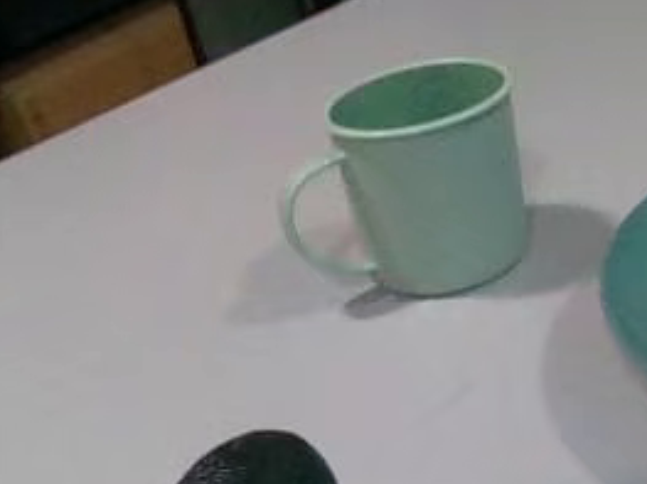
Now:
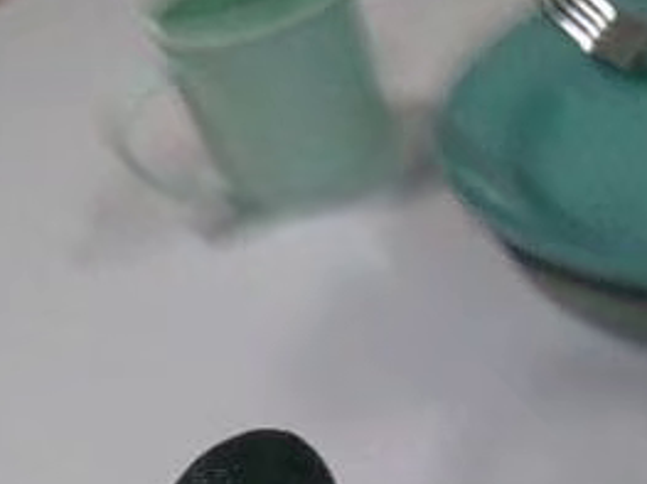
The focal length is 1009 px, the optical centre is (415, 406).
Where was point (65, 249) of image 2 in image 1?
[223, 312]
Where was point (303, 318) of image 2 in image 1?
[440, 394]
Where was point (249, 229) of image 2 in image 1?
[393, 311]
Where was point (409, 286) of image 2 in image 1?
[540, 375]
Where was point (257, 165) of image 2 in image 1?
[406, 254]
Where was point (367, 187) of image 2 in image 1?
[505, 284]
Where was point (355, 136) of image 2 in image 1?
[498, 236]
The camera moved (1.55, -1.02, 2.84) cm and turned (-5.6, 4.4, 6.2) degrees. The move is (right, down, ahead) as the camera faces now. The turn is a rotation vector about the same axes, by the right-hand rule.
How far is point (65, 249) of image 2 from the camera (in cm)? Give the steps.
Same point in image 1: (223, 312)
Lens distortion: small
Corrected for the turn = (223, 312) rotated by (5.6, -4.4, -6.2) degrees = (124, 235)
Disparity in x = 124 - 65 = 59 px
Pixels from centre = 124 - 415 = -291 px
Depth = (focal length · move right - pixels from centre · move ahead) / disparity = (1009 · 1.55 - (-291) · 2.84) / 59 = (1563.95 - (-826.44)) / 59 = 2390.39 / 59 = 40.5 cm
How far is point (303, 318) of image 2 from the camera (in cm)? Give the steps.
Same point in image 1: (440, 394)
Lens distortion: small
Corrected for the turn = (440, 394) rotated by (5.6, -4.4, -6.2) degrees = (356, 297)
Disparity in x = 356 - 303 = 53 px
Pixels from centre = 356 - 415 = -59 px
Depth = (focal length · move right - pixels from centre · move ahead) / disparity = (1009 · 1.55 - (-59) · 2.84) / 53 = (1563.95 - (-167.56)) / 53 = 1731.51 / 53 = 32.7 cm
